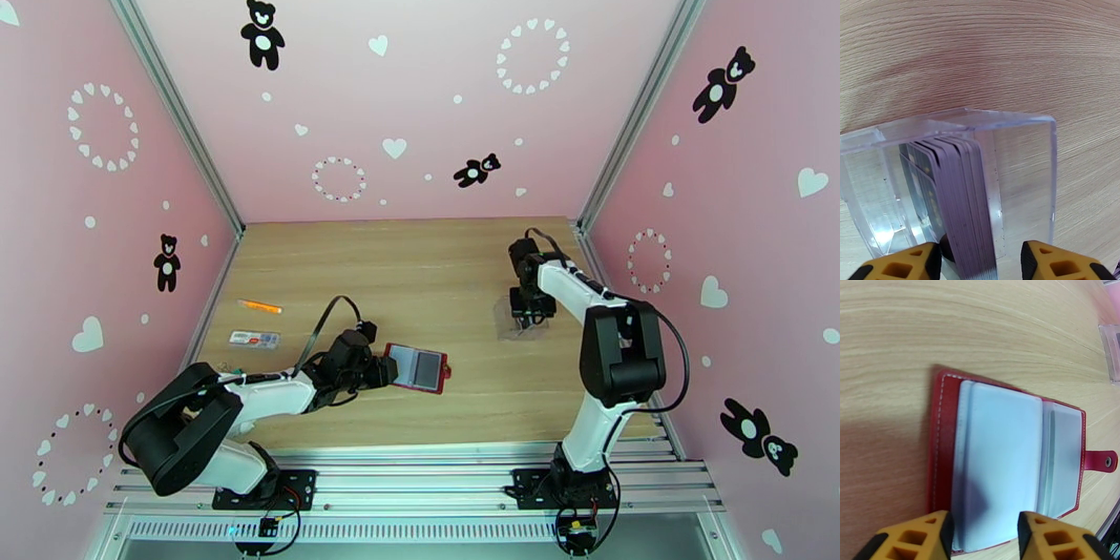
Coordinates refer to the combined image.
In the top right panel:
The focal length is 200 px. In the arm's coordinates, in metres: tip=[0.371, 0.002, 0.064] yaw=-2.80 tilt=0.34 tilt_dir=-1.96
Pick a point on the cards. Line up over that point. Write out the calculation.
Cards: at (965, 192)
Spot straight below the gripper: (983, 251)
Offset right in the image ≈ -0.008 m
Offset up in the image ≈ 0.036 m
Image right, in the arm's axes = (cos(yaw), sin(yaw)) = (cos(-2.80), sin(-2.80)) = (-0.942, -0.335)
Image up, in the arm's axes = (-sin(yaw), cos(yaw)) = (0.335, -0.942)
Move = offset right × image right + offset up × image up = -0.008 × (-0.942, -0.335) + 0.036 × (0.335, -0.942) = (0.020, -0.031) m
Goal = tip + move = (0.371, 0.002) + (0.020, -0.031) = (0.391, -0.029) m
Length of the move = √(0.020² + (-0.031)²) = 0.037 m
Lined up already (within 0.02 m)? 0.037 ≥ 0.02, so no
